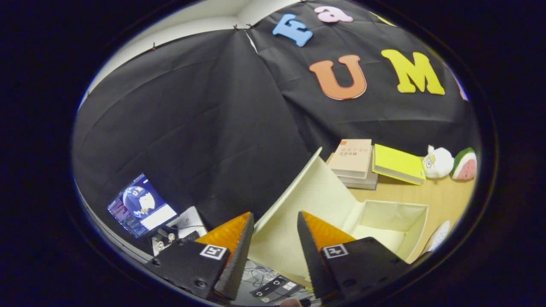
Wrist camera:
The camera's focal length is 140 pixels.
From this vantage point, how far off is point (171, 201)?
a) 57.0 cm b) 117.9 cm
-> a
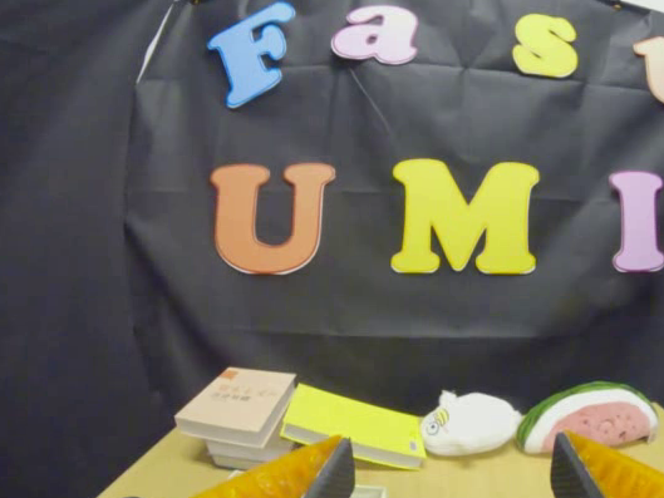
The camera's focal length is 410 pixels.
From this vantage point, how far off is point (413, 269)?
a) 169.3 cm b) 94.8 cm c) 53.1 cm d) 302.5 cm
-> b
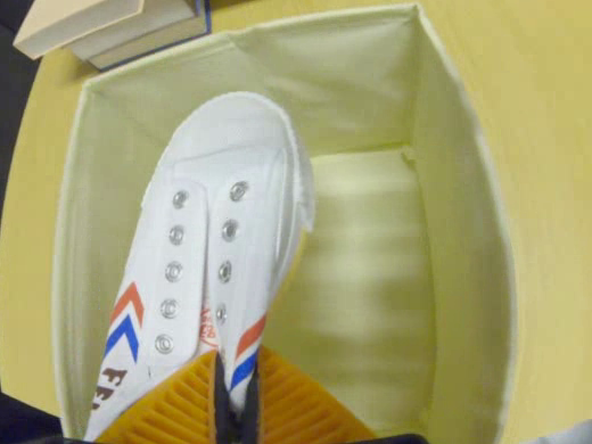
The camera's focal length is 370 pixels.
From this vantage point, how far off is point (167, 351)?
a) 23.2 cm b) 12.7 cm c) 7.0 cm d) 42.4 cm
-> b
